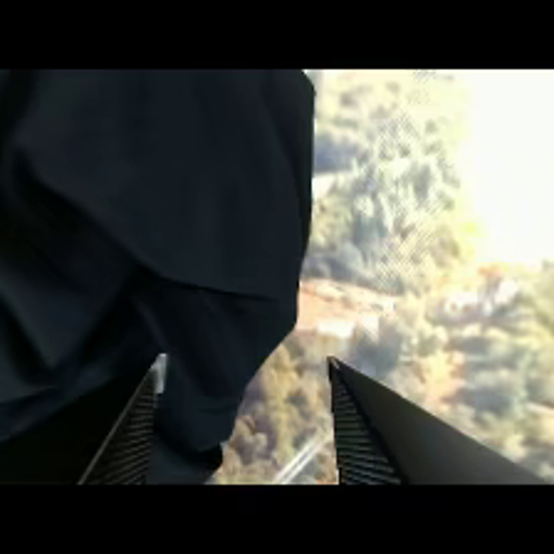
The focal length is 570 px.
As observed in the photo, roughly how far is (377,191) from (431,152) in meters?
0.026

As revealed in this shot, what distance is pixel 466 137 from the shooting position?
0.704 ft

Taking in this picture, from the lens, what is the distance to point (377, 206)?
9.31 inches

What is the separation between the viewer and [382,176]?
233 millimetres

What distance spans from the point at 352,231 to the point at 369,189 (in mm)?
19

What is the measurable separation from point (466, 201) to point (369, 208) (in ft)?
0.125

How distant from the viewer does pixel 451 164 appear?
219 millimetres

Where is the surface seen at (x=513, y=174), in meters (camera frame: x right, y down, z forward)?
(0.100, -0.049, 0.208)

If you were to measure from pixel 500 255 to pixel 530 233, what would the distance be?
1.3cm

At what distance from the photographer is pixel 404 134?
226 mm

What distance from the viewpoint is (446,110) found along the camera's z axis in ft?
0.709

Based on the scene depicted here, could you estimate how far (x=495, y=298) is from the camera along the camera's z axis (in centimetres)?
21.9

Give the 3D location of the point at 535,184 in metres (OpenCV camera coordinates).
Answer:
(0.106, -0.044, 0.205)

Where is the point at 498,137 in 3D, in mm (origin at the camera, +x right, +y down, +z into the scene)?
(95, -62, 209)

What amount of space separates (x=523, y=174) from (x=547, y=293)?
4.5 cm

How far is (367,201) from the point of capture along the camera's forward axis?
0.238 meters

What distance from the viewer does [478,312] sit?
22.3 cm
